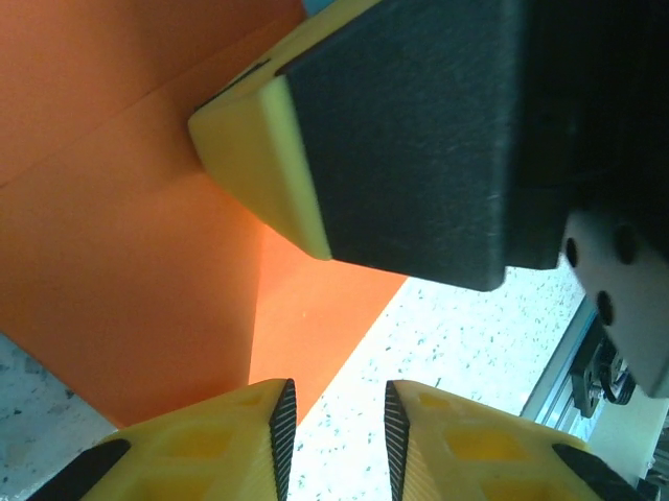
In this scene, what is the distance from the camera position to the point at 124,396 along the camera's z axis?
0.092 meters

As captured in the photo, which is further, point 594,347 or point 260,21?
point 594,347

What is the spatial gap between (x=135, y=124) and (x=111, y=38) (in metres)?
0.017

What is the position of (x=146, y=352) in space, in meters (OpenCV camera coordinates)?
(-0.044, 0.024, 0.094)

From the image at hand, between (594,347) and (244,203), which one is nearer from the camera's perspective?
(244,203)

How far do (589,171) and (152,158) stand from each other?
0.280ft

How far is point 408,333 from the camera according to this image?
0.534 ft

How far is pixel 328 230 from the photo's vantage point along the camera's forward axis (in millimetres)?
75

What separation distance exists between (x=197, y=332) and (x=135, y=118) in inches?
2.04

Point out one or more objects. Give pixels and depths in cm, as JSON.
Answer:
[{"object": "sheet", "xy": [127, 262], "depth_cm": 8.8}]

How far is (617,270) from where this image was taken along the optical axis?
2.67 inches

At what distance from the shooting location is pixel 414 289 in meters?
0.161

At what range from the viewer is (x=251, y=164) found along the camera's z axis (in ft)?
0.247

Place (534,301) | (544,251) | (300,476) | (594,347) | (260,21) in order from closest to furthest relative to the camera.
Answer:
(544,251) → (260,21) → (300,476) → (534,301) → (594,347)

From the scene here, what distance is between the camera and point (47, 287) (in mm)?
79

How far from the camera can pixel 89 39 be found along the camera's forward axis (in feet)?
0.253

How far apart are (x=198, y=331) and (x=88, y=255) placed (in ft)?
0.104

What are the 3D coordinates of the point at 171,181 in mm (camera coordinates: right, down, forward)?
(-37, -16, 92)
